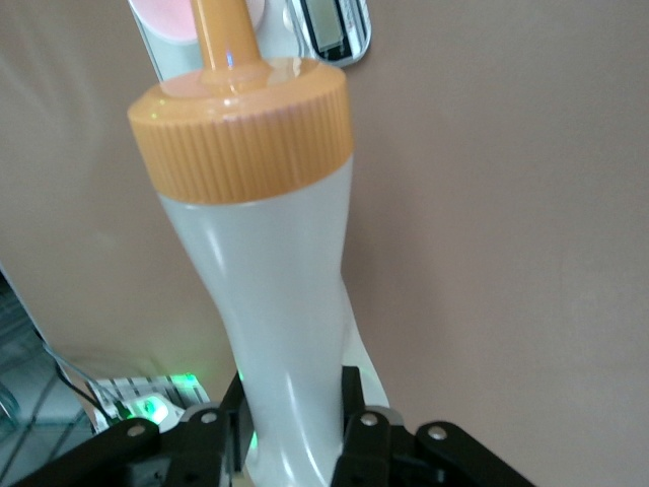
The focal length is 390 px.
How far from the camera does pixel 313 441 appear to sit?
13.1 cm

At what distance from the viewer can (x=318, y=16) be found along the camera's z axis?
1.080 feet

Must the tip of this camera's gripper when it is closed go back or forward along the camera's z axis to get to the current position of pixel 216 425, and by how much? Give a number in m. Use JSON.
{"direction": "back", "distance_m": 0.051}

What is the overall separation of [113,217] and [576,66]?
1.703ft

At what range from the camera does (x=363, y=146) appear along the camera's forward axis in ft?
1.243

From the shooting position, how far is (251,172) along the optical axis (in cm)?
8.2

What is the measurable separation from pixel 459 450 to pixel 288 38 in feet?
1.081

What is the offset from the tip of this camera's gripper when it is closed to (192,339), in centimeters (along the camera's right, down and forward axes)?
(-17.5, 7.0, 37.7)

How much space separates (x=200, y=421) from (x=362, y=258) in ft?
1.048

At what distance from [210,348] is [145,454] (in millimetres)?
455

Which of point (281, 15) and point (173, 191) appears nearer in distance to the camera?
point (173, 191)

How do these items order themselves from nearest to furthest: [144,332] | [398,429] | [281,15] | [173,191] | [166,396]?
[173,191] → [398,429] → [281,15] → [144,332] → [166,396]

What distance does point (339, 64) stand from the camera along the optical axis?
0.339m

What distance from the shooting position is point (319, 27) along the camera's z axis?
1.091 feet

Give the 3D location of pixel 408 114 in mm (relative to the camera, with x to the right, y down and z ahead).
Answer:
(74, -119, 357)

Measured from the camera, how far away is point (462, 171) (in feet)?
1.188

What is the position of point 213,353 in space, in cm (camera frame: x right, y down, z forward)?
(-15.6, 14.9, 53.9)

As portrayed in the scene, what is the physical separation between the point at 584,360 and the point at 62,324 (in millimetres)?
708

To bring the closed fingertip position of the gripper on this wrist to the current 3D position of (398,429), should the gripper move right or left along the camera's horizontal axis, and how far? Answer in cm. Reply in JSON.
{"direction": "right", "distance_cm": 3.2}

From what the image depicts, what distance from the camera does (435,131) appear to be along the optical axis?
356 millimetres

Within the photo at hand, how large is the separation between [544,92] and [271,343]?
325 mm

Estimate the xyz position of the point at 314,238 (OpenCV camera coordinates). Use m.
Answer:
(-0.003, -0.002, 0.102)

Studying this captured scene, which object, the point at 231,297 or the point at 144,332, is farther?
the point at 144,332

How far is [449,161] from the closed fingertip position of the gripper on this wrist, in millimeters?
271

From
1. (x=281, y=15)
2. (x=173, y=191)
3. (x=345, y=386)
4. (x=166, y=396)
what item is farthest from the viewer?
(x=166, y=396)

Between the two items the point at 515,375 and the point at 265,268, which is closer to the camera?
the point at 265,268

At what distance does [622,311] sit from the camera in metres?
0.368
